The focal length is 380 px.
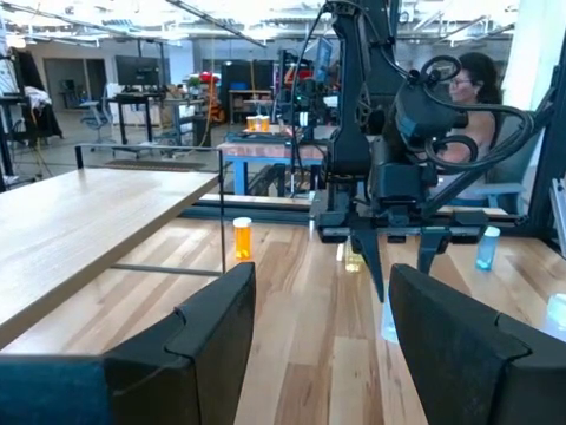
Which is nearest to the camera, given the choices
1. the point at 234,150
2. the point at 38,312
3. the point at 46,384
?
the point at 46,384

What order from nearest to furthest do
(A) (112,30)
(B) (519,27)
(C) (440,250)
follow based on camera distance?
(C) (440,250) → (B) (519,27) → (A) (112,30)

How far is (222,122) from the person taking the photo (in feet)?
14.92

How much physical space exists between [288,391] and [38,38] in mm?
5157

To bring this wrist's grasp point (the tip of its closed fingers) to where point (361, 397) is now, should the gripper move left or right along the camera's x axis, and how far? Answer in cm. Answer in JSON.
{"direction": "right", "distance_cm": 5.5}

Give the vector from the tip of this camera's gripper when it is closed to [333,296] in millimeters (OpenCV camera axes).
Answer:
(51, 88, 377)

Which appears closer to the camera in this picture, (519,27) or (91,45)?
(519,27)

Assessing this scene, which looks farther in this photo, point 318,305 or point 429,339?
point 318,305

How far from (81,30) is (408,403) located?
5.02 metres

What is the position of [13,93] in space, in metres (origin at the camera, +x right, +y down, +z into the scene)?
(-2.729, -1.201, 3.932)

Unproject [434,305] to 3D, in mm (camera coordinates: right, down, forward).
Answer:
(32, 20, 79)

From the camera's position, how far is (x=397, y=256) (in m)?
0.61

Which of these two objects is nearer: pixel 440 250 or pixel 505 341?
pixel 505 341

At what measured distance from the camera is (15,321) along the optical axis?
0.19 metres

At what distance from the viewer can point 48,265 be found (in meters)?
0.25

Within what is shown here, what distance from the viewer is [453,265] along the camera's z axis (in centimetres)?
57.2

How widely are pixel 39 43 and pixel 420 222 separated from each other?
5129 millimetres

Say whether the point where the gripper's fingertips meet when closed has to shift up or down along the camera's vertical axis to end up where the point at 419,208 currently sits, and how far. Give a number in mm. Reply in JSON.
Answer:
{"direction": "up", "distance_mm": 24}

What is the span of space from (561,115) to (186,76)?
4300 mm

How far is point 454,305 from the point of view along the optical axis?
77 mm

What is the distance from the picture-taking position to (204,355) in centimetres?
6.1

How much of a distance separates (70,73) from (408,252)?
4809 mm

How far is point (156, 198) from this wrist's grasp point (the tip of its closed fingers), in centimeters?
31.8

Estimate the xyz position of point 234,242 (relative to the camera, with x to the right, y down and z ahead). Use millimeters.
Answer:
(-84, 52, 664)

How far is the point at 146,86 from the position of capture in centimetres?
437.5

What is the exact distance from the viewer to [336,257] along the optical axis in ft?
1.96

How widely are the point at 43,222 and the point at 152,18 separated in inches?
180.40
